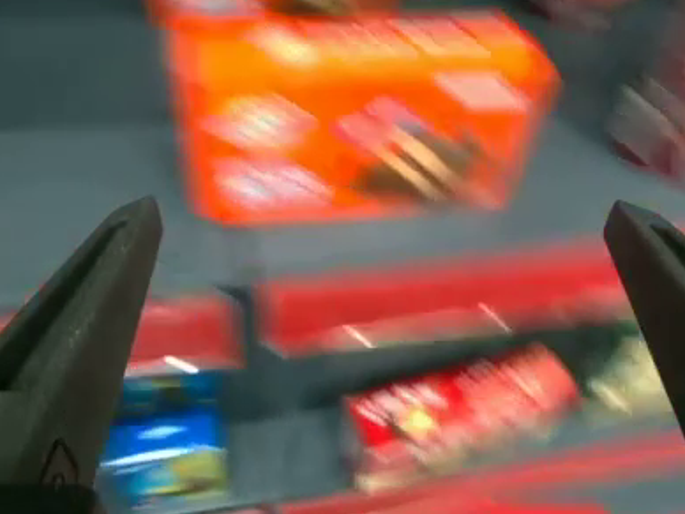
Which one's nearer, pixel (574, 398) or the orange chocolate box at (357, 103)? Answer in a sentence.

Looking at pixel (574, 398) and the orange chocolate box at (357, 103), the camera sits closer to the orange chocolate box at (357, 103).

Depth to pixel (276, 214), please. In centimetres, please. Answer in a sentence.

Looking through the camera, pixel (276, 214) is about 32.6 centimetres away.

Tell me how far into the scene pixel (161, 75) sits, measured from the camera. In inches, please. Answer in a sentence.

Looking through the camera, pixel (161, 75) is about 16.6 inches away.

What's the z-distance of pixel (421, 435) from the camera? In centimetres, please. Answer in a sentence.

Looking through the camera, pixel (421, 435) is about 58.0 centimetres away.

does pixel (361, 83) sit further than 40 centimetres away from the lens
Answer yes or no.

no

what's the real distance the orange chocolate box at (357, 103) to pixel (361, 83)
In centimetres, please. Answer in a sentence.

The segment joining the orange chocolate box at (357, 103) and pixel (361, 83) has a length of 1.1 centimetres.

